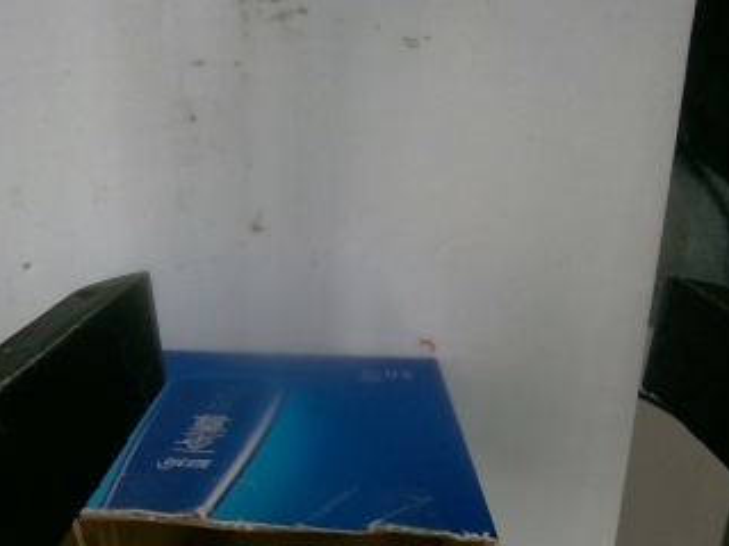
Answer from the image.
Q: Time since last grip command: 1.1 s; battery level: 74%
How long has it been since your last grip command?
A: 1.1 s
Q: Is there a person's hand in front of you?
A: No
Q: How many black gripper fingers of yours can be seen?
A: Two
Q: Which lies at a shorter distance from the camera: the box located at (310, 437) or the point at (484, 410)?
A: the box located at (310, 437)
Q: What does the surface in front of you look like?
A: A white surface with dark marks
